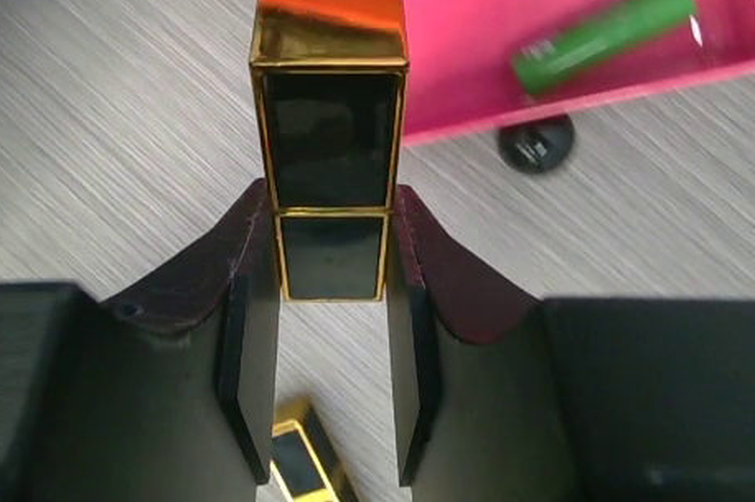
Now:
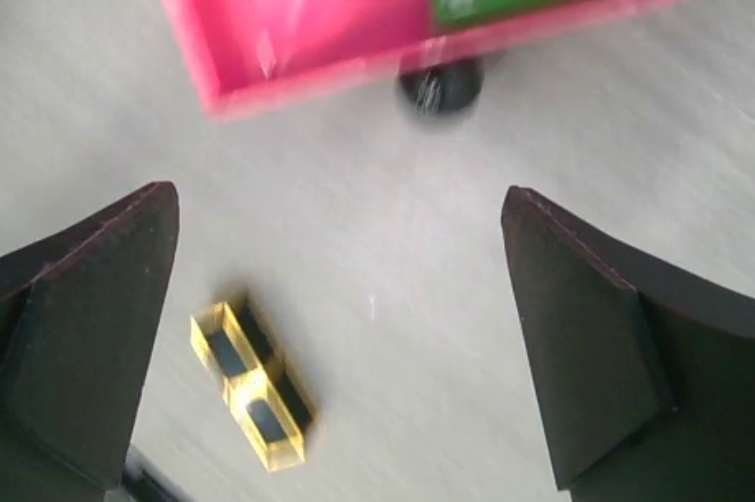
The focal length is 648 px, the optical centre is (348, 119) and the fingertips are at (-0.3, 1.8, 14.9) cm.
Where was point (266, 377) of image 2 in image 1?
[332, 491]
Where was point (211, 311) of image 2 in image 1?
[281, 426]
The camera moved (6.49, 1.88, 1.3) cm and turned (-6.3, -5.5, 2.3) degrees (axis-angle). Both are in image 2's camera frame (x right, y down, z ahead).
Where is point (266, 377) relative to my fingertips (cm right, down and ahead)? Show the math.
In image 1: (332, 491)
Lens distortion: small
With the camera's turn undone = (332, 491) rotated by (6.3, 5.5, -2.3) degrees = (406, 402)
Shift in x = 406 - 266 = 140 px
Pixels from centre = 406 - 348 = 58 px
Depth = (focal length * move right - pixels from centre * move ahead) / shift = (648 * 6.49 - 58 * 1.3) / 140 = (4205.52 - 75.4) / 140 = 4130.12 / 140 = 29.5 cm
Right of the camera: about -3.8 cm
Down from the camera: about 11.9 cm
From the fingertips = (right, down, depth) - fingertips = (-3.8, 11.9, 29.5) - (-0.3, 1.8, 14.9) = (-3.5, 10.1, 14.6) cm
If I closed now, would that point be between the fingertips? no
